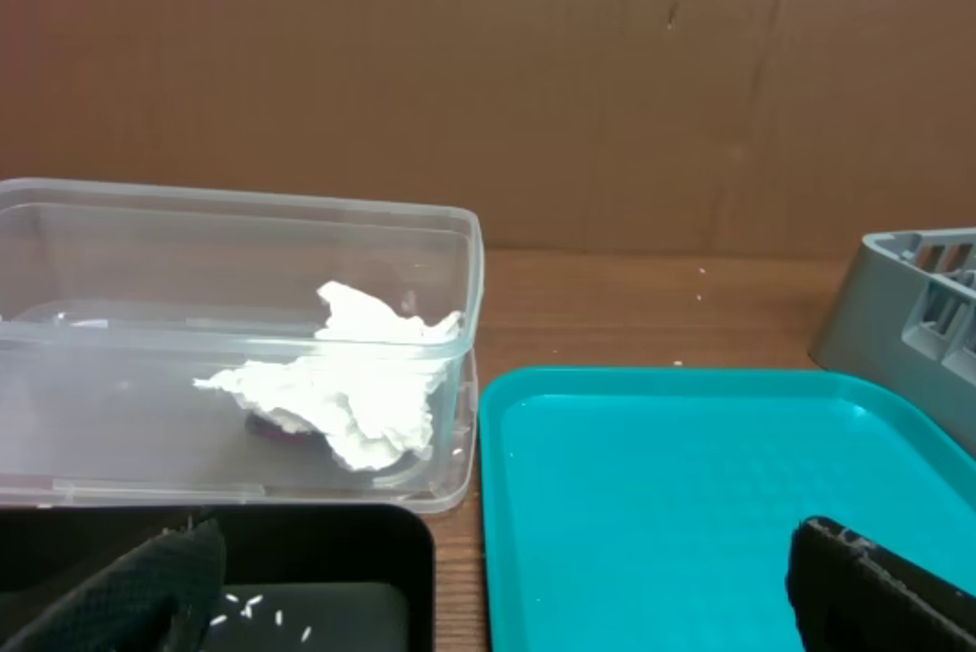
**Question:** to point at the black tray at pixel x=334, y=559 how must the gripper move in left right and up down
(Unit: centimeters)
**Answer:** 8 cm left, 13 cm down

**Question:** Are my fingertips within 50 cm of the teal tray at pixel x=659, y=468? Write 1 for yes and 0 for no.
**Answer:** 1

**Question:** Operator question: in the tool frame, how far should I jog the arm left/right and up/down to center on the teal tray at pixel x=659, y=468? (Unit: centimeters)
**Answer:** 9 cm right, 15 cm down

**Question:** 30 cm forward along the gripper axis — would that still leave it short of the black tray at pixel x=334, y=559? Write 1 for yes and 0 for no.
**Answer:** 0

